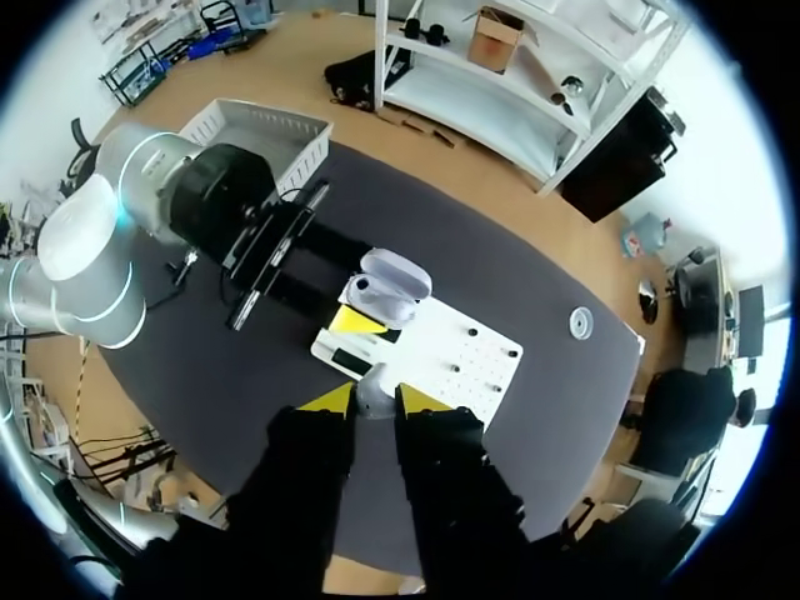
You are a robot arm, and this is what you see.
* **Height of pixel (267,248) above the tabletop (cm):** 22
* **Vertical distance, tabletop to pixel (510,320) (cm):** 0
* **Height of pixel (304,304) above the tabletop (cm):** 21
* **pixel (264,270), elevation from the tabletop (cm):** 22
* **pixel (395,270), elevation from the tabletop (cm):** 22
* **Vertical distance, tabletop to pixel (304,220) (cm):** 21
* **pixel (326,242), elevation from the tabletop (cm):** 21
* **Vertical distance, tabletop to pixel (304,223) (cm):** 21
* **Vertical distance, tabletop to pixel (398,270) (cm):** 22
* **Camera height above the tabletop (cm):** 38
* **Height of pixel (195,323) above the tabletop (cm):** 0
